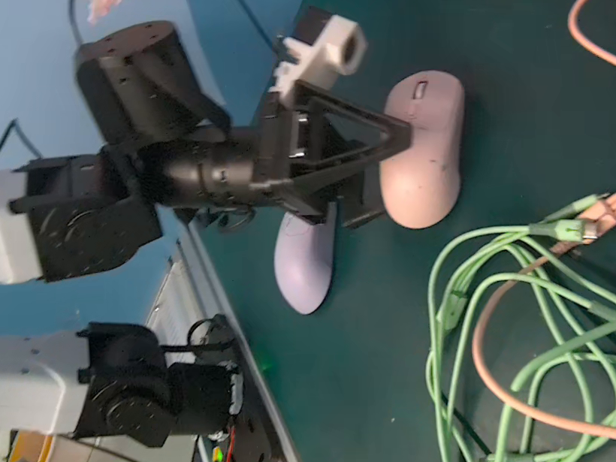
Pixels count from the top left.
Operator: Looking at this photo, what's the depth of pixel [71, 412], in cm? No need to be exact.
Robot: 44 centimeters
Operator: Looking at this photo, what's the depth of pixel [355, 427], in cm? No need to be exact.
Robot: 39 centimeters
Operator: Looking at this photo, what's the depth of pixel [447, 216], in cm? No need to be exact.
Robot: 36 centimeters
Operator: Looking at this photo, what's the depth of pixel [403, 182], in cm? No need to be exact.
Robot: 35 centimeters
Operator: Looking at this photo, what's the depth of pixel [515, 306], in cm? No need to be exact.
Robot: 29 centimeters
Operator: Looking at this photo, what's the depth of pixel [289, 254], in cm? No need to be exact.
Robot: 47 centimeters
